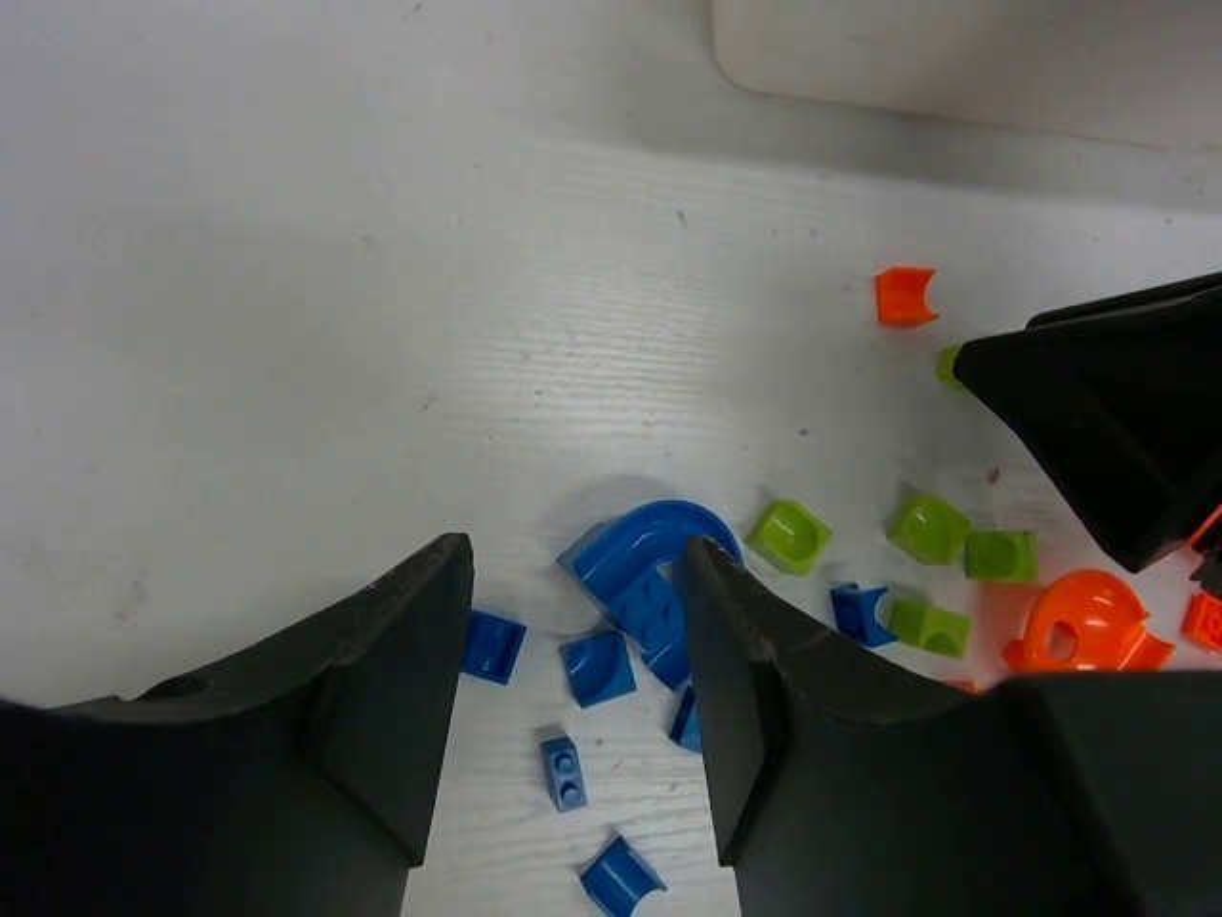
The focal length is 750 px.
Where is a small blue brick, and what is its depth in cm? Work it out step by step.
Pixel: (566, 784)
Edge pixels: (555, 737), (571, 808)
Size in the image = √((571 − 555)² + (808 − 737)²) = 73 px
Physical size ≈ 1.8 cm
Depth = focal length × physical size / size in the image = 750 × 1.8 / 73 = 18.5 cm
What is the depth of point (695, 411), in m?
0.218
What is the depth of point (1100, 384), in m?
0.188
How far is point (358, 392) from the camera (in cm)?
19.3
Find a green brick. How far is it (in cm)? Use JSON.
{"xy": [923, 625], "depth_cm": 21.6}
